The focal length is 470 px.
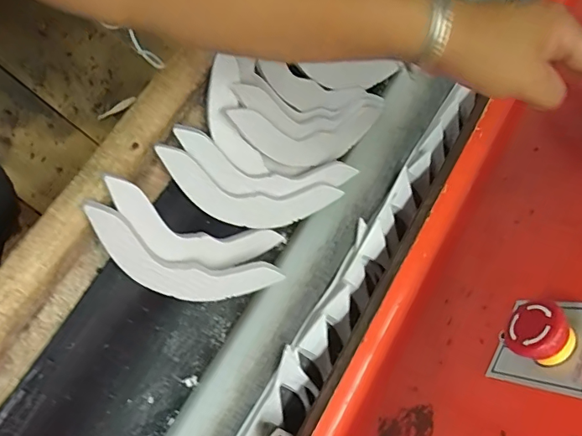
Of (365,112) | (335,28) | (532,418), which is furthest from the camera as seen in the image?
(365,112)

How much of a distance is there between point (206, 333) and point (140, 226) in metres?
0.135

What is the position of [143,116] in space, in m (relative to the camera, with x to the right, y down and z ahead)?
(-0.133, -0.092, 0.429)

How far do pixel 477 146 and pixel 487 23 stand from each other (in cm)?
23.2

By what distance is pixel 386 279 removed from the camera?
467mm

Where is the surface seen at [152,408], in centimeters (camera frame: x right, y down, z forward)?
(-13.4, 18.4, 45.2)

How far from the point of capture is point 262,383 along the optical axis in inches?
18.27

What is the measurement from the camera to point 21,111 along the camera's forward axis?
47.93 inches

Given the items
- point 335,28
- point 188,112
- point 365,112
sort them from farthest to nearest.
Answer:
1. point 365,112
2. point 188,112
3. point 335,28

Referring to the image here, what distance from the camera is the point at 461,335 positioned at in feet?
1.185

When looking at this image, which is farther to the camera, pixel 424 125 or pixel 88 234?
pixel 424 125

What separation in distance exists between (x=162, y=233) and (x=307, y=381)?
0.202 meters

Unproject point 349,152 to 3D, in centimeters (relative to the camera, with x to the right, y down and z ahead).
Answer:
(6.5, -7.3, 52.6)

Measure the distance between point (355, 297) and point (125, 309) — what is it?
0.763 feet

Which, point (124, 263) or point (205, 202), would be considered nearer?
point (124, 263)

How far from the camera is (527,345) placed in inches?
10.92

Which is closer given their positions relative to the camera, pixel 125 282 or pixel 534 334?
pixel 534 334

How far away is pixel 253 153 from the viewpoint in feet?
1.596

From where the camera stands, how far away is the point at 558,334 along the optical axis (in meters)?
0.269

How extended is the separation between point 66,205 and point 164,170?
99 mm

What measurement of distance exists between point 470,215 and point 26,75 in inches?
47.24

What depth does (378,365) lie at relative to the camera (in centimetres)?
41.0

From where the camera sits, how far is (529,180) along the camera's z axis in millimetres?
423
